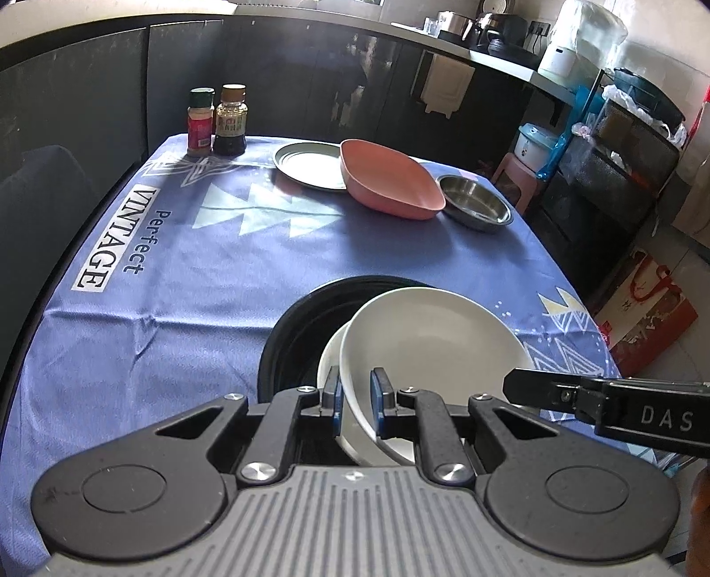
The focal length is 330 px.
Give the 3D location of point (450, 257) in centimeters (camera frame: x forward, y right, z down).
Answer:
(36.7, 10.8, -4.6)

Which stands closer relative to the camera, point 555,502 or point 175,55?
point 555,502

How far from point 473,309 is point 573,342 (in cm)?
22.4

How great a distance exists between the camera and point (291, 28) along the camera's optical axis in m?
1.024

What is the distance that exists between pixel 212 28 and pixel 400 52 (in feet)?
2.646

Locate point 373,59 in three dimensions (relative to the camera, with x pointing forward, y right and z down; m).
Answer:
(1.179, 0.082, -1.041)

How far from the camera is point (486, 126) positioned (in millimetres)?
1411

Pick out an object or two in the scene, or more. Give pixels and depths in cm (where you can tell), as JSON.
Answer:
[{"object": "black round bowl", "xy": [284, 337], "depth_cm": 18.4}, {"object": "white plate", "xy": [329, 360]}]

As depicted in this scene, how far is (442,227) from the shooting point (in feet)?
1.340

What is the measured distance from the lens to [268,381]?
16.3 centimetres

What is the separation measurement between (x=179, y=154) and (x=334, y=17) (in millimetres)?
1119

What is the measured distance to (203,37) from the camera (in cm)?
70.6

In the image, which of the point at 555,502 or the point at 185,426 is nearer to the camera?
the point at 555,502

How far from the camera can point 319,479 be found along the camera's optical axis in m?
0.058

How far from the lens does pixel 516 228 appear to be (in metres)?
0.468

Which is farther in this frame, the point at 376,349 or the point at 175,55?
the point at 175,55

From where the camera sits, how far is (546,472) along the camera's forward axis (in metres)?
0.053

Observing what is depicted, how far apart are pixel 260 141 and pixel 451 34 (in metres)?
1.443
